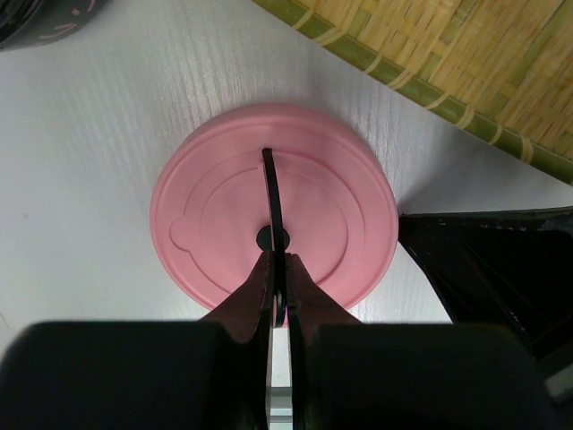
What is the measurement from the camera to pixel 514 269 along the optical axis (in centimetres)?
12.9

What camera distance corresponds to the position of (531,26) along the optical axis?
13.4 centimetres

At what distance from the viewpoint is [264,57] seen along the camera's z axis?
0.147 meters

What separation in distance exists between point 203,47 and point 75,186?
0.329ft

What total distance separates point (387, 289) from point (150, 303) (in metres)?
0.147

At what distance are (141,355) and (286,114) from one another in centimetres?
12.6

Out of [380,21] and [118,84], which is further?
[118,84]

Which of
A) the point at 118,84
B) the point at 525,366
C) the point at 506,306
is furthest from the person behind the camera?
the point at 118,84

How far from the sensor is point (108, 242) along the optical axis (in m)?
0.199

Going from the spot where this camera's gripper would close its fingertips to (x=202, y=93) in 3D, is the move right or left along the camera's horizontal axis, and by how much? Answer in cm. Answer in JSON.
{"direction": "left", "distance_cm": 3.6}

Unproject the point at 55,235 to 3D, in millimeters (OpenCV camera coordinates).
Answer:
(-133, 10, 197)

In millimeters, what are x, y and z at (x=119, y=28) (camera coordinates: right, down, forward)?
(-70, -79, 144)

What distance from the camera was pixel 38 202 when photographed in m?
0.187

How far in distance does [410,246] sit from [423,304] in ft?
0.192

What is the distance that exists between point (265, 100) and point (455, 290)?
0.120 metres

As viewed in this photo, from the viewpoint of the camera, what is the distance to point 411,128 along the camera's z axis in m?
0.160

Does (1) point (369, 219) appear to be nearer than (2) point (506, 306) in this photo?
No

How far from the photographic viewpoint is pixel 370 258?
0.578 ft

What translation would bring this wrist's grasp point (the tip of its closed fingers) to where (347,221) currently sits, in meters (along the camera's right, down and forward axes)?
(0.030, -0.018, 0.018)

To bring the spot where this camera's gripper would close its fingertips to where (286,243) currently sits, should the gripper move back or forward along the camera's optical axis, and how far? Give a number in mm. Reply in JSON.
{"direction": "forward", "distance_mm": 23}

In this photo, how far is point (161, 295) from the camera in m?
0.217

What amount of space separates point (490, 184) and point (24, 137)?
23.0 centimetres

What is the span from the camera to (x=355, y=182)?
15.7cm

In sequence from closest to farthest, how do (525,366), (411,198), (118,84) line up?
(525,366) → (118,84) → (411,198)

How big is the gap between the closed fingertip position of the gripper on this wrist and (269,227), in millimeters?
26

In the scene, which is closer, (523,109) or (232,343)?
(232,343)

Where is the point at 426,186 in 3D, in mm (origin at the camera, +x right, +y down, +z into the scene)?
(69, -16, 174)
